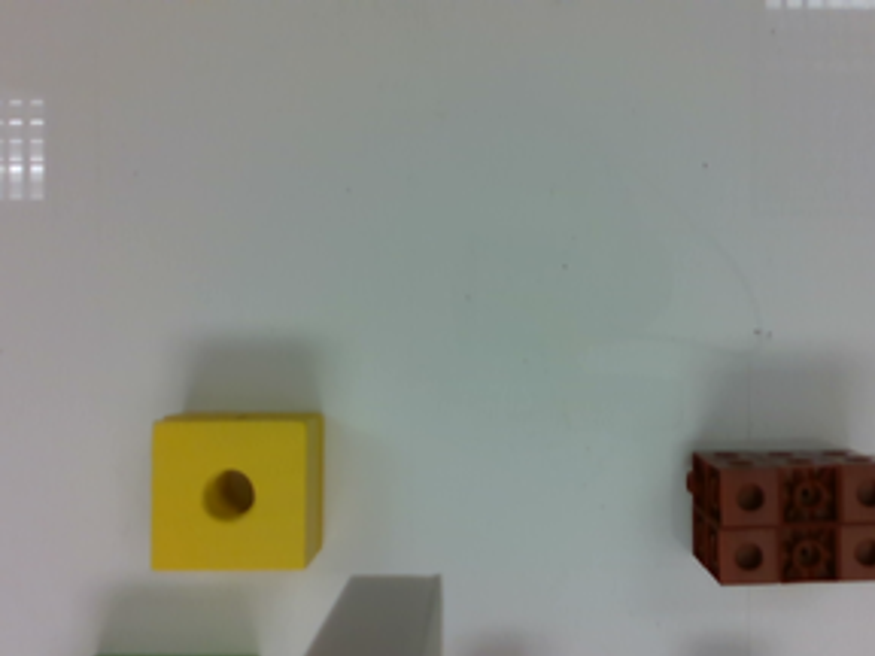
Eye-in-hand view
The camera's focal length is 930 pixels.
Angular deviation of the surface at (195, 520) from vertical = 89°
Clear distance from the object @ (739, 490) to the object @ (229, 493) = 12.5 centimetres
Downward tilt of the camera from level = 87°
